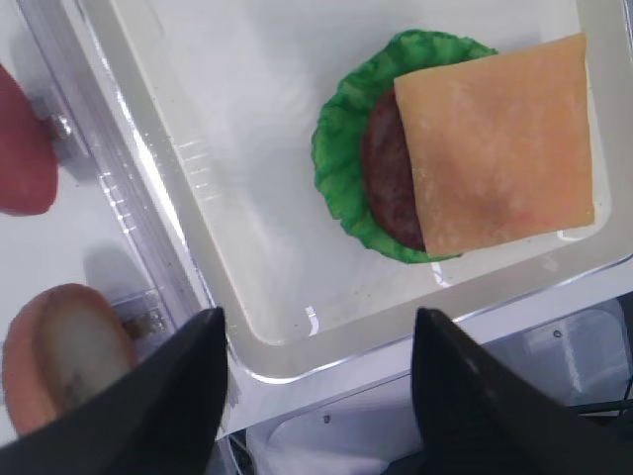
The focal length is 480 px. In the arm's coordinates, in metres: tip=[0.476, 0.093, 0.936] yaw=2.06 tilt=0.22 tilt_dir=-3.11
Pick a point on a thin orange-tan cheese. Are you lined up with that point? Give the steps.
Thin orange-tan cheese: at (497, 124)
Going straight down, the gripper lands at: (289, 217)
Error right in the image ≈ 0.090 m
Error up in the image ≈ 0.050 m
Image right, in the arm's axes = (cos(yaw), sin(yaw)) = (cos(2.06), sin(2.06)) = (-0.470, 0.883)
Image up, in the arm's axes = (-sin(yaw), cos(yaw)) = (-0.883, -0.470)
Move = error right × image right + error up × image up = 0.090 × (-0.470, 0.883) + 0.050 × (-0.883, -0.470) = (-0.086, 0.056) m
New position = tip + move = (0.476, 0.093) + (-0.086, 0.056) = (0.390, 0.149) m
Distance to move = √((-0.086)² + 0.056²) = 0.103 m
Lined up (within 0.02 m)? 0.103 ≥ 0.02, so no
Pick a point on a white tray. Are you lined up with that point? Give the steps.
White tray: at (227, 81)
Going straight down, the gripper lands at: (289, 217)
Error right in the image ≈ -0.031 m
Error up in the image ≈ 0.073 m
Image right, in the arm's axes = (cos(yaw), sin(yaw)) = (cos(2.06), sin(2.06)) = (-0.470, 0.883)
Image up, in the arm's axes = (-sin(yaw), cos(yaw)) = (-0.883, -0.470)
Move = error right × image right + error up × image up = -0.031 × (-0.470, 0.883) + 0.073 × (-0.883, -0.470) = (-0.050, -0.062) m
New position = tip + move = (0.476, 0.093) + (-0.050, -0.062) = (0.426, 0.031) m
Distance to move = √((-0.050)² + (-0.062)²) = 0.080 m
Lined up (within 0.02 m)? 0.080 ≥ 0.02, so no
